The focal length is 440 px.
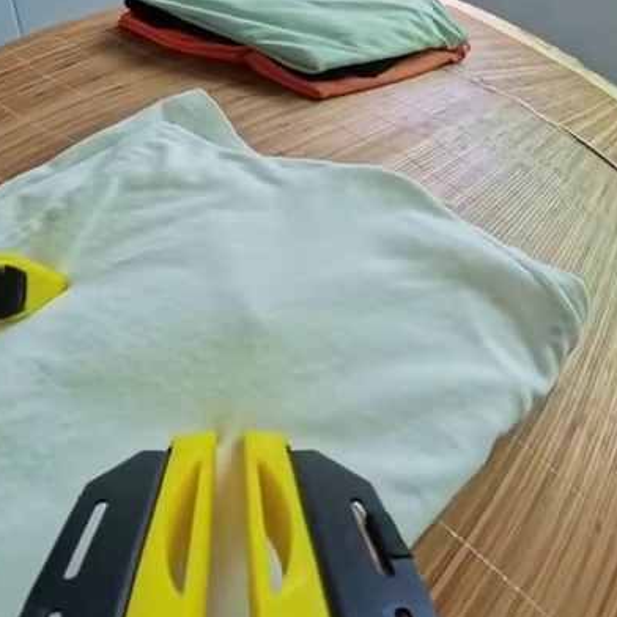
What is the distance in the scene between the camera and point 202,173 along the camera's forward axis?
0.807 feet

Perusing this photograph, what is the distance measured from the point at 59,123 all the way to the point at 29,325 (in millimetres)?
230

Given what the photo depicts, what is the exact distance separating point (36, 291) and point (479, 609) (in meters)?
0.219

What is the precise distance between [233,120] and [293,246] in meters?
0.177

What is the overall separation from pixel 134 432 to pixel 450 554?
128 mm

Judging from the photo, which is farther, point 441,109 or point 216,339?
point 441,109

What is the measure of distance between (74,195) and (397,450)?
0.644 ft

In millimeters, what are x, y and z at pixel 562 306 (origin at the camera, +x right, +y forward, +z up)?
(126, 207, 9)

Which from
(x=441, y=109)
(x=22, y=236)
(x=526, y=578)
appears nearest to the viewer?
(x=526, y=578)

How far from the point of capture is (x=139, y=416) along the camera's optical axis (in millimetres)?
146

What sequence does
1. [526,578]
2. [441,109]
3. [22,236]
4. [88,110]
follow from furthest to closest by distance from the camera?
[441,109], [88,110], [22,236], [526,578]

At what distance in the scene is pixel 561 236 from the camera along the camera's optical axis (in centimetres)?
32.3

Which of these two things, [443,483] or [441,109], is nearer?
[443,483]

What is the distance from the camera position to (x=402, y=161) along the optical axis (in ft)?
1.100

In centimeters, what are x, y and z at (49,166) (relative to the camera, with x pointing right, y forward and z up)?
(-13.9, 22.5, 9.1)

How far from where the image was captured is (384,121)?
14.96 inches

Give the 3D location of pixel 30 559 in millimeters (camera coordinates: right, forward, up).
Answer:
(-91, 107, -77)

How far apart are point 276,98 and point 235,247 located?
230 mm

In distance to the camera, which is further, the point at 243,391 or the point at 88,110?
the point at 88,110

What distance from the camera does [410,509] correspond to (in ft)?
0.465

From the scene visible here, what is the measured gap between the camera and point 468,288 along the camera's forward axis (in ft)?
0.694

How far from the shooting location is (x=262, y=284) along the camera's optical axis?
19.4 centimetres

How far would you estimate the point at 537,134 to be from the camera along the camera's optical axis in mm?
459
